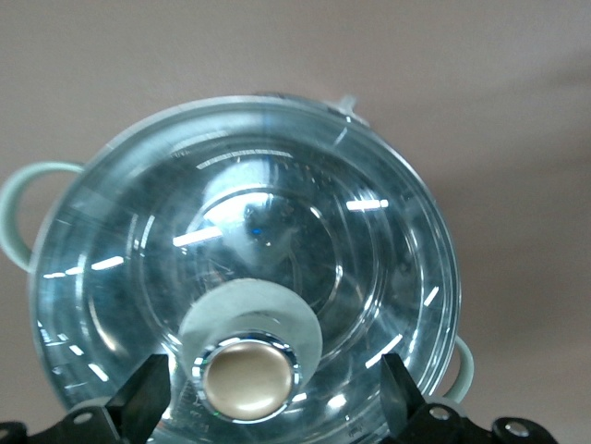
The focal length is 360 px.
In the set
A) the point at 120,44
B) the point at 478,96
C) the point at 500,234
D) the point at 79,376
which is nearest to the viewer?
the point at 79,376

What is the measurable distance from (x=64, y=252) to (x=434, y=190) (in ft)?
0.982

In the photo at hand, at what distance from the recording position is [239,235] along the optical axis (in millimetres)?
265

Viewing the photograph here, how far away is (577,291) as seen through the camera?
1.218ft

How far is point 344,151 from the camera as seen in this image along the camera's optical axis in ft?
0.674

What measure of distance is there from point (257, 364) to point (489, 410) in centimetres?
36.4

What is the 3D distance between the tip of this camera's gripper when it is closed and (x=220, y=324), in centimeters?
3.1

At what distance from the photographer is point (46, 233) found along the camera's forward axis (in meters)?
0.188

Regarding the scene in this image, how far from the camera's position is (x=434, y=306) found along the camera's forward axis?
0.219m

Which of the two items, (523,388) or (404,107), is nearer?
(404,107)

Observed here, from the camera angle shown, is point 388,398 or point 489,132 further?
point 489,132

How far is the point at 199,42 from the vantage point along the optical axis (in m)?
0.299

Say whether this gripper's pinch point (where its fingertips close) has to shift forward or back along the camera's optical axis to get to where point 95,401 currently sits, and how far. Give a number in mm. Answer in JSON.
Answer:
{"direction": "back", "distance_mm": 42}

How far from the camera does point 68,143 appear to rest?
307mm

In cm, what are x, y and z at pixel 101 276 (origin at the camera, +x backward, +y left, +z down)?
(-21.7, 12.0, 3.1)

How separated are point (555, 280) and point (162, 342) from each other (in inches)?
15.01

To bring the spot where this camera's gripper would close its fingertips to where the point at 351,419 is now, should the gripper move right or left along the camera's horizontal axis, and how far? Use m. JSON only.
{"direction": "right", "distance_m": 0.047}

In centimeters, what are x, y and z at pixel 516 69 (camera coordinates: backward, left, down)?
(-32.2, -19.8, -14.2)

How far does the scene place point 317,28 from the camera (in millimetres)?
303

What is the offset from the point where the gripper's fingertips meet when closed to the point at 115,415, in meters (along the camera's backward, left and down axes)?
(0.052, 0.047, -0.002)

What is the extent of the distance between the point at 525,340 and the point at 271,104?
370mm

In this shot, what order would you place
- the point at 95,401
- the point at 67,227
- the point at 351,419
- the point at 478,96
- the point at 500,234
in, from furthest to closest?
the point at 500,234, the point at 478,96, the point at 351,419, the point at 67,227, the point at 95,401

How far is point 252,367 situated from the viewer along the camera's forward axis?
0.490 ft

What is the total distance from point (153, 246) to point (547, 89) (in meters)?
0.366

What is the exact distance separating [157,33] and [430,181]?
0.273 meters

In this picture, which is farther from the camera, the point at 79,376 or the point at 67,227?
the point at 79,376

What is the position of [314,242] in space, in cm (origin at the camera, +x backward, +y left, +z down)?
(-27.5, -1.2, 1.3)
